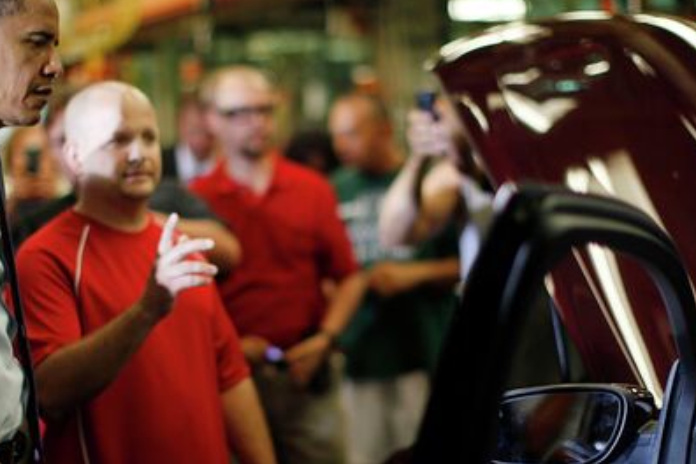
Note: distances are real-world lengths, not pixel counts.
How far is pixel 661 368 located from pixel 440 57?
1.22 metres

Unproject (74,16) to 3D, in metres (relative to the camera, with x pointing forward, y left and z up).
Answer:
(7.40, 1.57, 1.24)

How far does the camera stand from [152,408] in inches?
114

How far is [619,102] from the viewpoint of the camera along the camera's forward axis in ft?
10.4

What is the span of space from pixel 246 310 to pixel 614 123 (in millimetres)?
2093

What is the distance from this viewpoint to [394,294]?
5.46 m

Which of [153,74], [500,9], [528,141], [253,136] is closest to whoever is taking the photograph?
[528,141]

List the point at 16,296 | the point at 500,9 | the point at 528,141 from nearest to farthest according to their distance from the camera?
1. the point at 16,296
2. the point at 528,141
3. the point at 500,9

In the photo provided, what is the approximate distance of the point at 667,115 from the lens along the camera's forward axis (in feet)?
10.2

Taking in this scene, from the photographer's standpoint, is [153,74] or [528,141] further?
[153,74]

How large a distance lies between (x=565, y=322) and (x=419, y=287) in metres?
2.70

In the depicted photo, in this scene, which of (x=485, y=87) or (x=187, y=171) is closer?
(x=485, y=87)

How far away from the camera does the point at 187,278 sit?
2.62 meters

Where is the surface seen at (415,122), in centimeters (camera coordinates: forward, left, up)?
(499, -26, 42)

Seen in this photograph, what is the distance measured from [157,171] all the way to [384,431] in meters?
2.76

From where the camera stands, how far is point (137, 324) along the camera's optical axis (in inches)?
107

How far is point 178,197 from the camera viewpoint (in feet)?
14.0

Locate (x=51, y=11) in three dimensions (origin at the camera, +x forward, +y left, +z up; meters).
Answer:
(2.44, 0.56, 0.42)

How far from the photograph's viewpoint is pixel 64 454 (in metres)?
2.87

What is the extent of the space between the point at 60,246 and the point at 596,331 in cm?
121

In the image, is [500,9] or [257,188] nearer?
[257,188]

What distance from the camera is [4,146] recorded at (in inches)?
213

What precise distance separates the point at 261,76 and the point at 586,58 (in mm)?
2129
